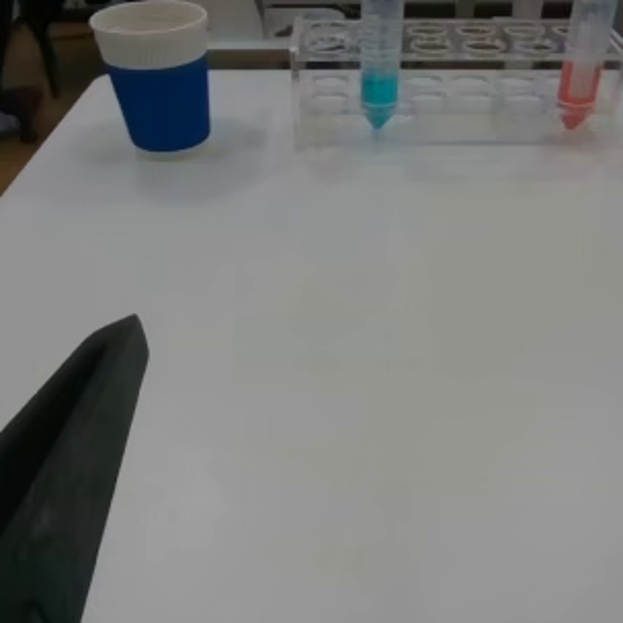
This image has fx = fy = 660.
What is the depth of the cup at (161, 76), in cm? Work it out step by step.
Real span ≈ 6.6 cm
Endpoints: (110, 81), (208, 72)
Span in pixels = √((208 − 110)² + (81 − 72)²) = 98 px
Depth = focal length × real span / span in pixels = 660 × 6.6 / 98 = 44.4 cm
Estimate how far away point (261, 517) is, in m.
0.265
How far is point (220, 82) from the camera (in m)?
0.595
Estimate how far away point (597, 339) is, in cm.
34.2
